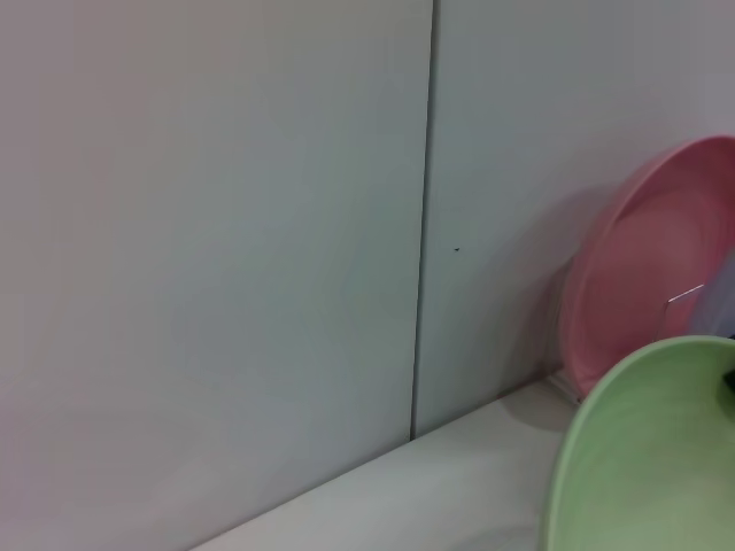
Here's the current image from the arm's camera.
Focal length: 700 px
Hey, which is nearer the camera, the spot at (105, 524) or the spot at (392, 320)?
The spot at (105, 524)
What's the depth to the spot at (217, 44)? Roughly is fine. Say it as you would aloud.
Twenty-eight centimetres
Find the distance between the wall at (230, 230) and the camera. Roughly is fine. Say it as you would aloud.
Thirty-two centimetres
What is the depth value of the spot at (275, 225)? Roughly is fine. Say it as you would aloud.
Thirty-four centimetres
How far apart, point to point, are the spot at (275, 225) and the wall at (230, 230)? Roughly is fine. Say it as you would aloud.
Two centimetres
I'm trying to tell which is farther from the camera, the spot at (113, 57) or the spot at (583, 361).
The spot at (583, 361)
